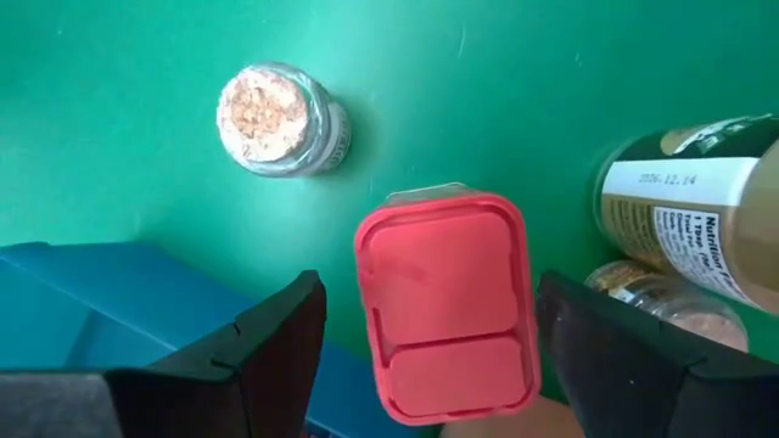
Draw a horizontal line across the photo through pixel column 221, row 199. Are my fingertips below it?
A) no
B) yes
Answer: B)
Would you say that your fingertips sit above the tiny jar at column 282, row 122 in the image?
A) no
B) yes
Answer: A)
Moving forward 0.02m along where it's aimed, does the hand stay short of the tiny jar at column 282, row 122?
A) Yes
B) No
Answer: A)
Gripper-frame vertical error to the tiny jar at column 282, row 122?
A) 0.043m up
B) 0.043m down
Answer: A)
